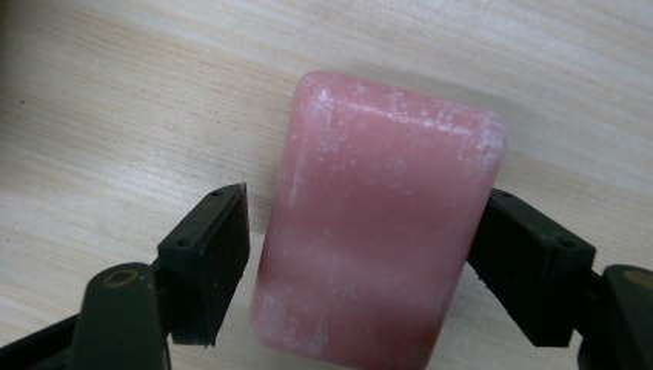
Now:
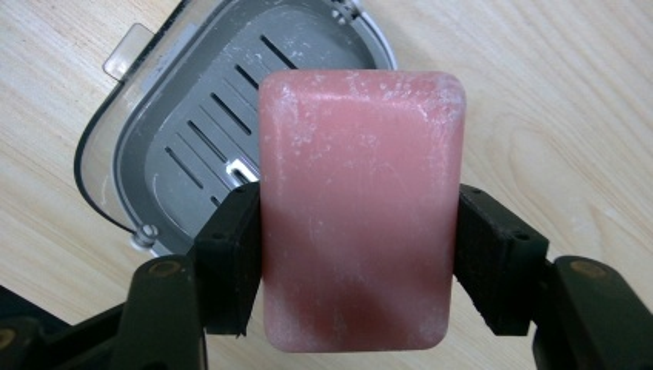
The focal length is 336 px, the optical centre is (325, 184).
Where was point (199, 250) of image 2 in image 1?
on the gripper
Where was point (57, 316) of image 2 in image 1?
out of view
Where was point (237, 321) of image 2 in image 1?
on the gripper
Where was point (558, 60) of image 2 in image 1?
out of view
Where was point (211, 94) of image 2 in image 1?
out of view
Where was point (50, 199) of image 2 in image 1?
out of view
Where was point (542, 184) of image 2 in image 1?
out of view
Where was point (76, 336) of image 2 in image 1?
on the gripper
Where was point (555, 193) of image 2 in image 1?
out of view
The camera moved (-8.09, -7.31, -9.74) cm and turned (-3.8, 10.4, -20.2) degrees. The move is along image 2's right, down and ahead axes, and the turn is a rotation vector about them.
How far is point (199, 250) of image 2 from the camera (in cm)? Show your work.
In image 1: it moves with the camera, so can't triangulate
Estimated depth: about 6.9 cm
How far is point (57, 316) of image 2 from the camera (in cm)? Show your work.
In image 1: out of view, so can't triangulate
Estimated depth: about 20.2 cm
